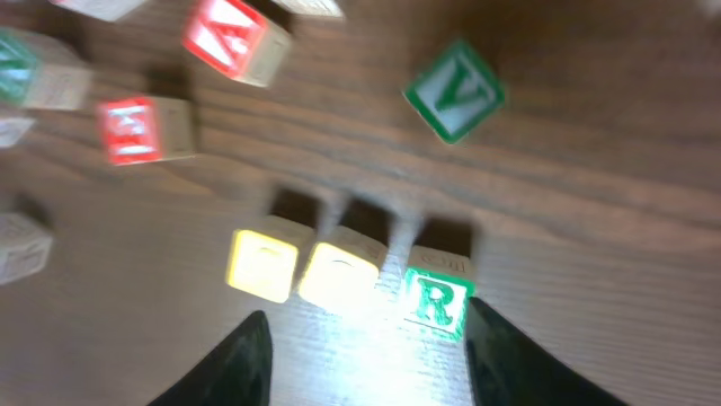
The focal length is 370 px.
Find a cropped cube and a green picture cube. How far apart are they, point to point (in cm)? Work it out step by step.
Cropped cube: pixel (147, 123), depth ≈ 17.1 cm
Green picture cube: pixel (439, 287), depth ≈ 15.7 cm
Difference across the image ≈ 15.3 cm
Depth difference = 17.1 - 15.7 = 1.4 cm
Distance = √(difference across the image² + depth difference²) = √(15.3² + 1.4²) = 15.4 cm
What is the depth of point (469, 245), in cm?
18.1
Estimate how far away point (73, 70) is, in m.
0.195
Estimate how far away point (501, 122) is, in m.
0.167
